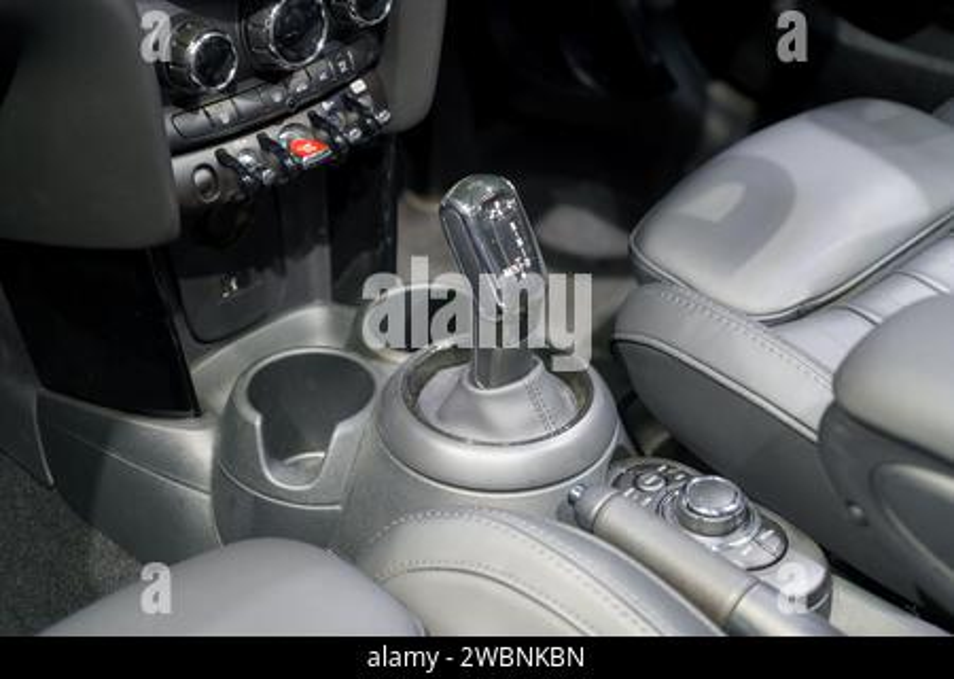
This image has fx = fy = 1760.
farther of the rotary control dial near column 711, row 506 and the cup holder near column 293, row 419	the cup holder
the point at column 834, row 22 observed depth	151.5 cm
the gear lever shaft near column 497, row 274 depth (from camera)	96.3 cm
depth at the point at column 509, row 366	102.0 cm
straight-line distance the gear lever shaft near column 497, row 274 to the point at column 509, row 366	7.6 cm
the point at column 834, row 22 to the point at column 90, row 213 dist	75.9 cm
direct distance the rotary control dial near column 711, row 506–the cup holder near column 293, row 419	32.5 cm
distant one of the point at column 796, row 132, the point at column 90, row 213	the point at column 796, row 132
